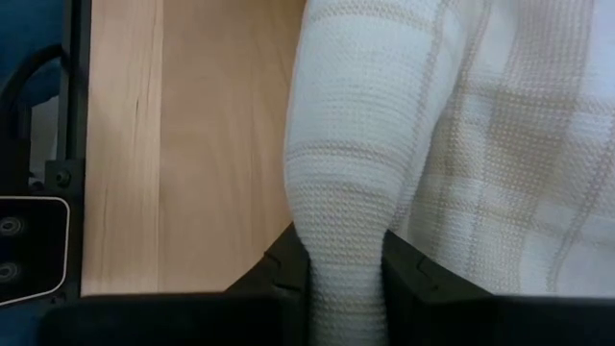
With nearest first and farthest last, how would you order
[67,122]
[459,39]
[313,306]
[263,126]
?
[313,306] < [459,39] < [263,126] < [67,122]

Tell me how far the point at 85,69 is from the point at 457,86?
0.155m

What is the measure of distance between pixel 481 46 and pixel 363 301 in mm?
89

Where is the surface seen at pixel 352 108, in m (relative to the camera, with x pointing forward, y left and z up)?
(0.076, -0.011, 0.016)

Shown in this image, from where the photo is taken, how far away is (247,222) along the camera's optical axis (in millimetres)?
120

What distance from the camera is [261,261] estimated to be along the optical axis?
7.2cm

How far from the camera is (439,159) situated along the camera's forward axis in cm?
10.1

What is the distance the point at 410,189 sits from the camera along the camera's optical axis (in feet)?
0.289

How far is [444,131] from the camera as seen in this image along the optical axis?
101 millimetres

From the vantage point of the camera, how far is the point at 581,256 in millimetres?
96

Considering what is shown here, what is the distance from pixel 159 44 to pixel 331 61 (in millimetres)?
90

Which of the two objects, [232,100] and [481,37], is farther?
[232,100]

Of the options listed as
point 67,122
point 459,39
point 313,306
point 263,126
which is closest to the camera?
point 313,306

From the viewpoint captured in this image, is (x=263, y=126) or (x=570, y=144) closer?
(x=570, y=144)

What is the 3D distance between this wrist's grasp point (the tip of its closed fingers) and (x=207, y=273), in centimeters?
5.7

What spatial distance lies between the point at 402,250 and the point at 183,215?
88 mm

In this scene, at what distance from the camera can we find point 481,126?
0.100 m

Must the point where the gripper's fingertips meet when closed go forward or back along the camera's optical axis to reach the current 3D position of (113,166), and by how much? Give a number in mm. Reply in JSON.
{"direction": "forward", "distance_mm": 24}

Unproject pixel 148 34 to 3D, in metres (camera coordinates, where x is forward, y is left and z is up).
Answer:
(0.132, 0.069, 0.060)

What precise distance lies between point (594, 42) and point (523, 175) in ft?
0.138

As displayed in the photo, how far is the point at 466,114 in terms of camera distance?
0.328ft

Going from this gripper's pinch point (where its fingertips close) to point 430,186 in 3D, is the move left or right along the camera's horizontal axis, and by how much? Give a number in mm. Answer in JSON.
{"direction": "right", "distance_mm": 29}

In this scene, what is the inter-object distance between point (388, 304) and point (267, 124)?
7.7 centimetres

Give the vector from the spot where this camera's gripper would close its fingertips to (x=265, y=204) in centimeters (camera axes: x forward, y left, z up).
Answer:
(1.0, 2.7, 0.7)

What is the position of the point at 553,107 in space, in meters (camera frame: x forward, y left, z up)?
(0.091, -0.072, 0.020)

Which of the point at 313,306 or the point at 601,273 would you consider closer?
the point at 313,306

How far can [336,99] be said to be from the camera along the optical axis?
78 mm
